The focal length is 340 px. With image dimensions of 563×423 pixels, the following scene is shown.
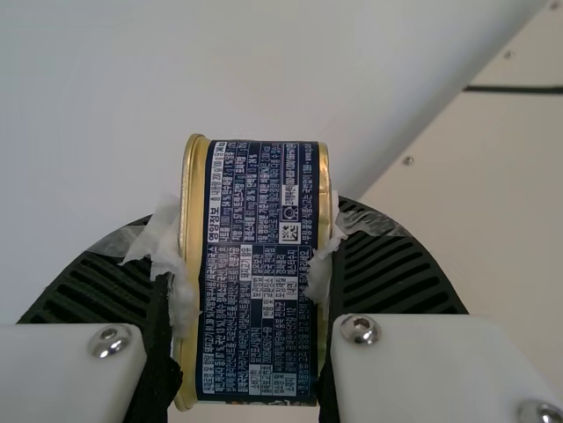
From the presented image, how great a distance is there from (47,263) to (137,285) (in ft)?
1.060

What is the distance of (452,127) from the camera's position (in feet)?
1.571

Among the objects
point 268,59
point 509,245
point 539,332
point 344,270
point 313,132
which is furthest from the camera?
point 313,132

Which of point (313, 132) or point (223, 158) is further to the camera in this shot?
point (313, 132)

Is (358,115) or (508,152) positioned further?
(358,115)

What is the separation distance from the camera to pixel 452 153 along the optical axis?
1.465ft

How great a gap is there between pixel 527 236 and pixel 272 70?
0.321 metres

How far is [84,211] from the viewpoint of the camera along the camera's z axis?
0.343m

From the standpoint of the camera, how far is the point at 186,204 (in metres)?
0.105

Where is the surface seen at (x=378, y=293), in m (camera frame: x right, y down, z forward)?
(0.024, 0.022, 0.084)

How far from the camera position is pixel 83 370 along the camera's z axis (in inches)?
2.38

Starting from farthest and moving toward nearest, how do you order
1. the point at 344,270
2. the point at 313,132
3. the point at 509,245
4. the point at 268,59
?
the point at 313,132
the point at 268,59
the point at 509,245
the point at 344,270

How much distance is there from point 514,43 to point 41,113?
0.660 metres

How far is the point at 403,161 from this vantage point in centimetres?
47.5

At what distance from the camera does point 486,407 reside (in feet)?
0.176

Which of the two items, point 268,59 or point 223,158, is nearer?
point 223,158

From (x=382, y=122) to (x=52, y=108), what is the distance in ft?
1.394

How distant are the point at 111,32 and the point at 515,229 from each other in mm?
428

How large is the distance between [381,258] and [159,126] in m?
0.316

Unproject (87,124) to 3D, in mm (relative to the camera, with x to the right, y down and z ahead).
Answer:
(-182, -76, 319)

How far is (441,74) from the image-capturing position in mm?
556

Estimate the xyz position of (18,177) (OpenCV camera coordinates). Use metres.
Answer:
(-0.236, -0.025, 0.305)

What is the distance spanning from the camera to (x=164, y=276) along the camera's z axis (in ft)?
0.306
